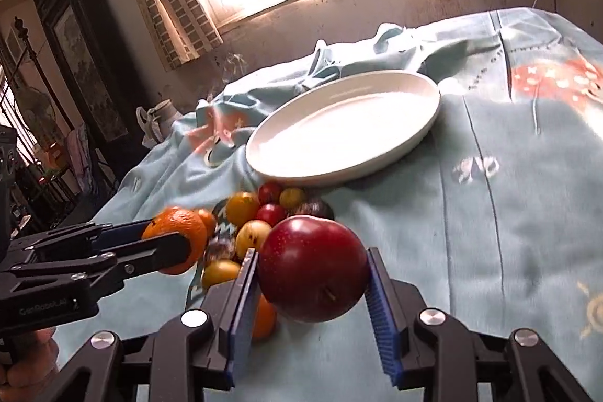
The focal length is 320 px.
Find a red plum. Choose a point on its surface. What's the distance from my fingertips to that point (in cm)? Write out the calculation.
Where the fingertips would meet: at (317, 264), depth ≈ 12.9 cm
Red plum: at (314, 275), depth ≈ 10.0 cm
Ahead = object depth - fingertip depth = 10.0 - 12.9 = -2.9 cm
Right of the fingertips ≈ -0.1 cm
Down from the fingertips ≈ -0.4 cm
Distance = √(ahead² + right² + down²) = √((-2.9)² + (-0.1)² + (-0.4)²) = 2.9 cm
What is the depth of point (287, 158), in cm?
40.9
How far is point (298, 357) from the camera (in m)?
0.20
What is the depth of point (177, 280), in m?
0.31
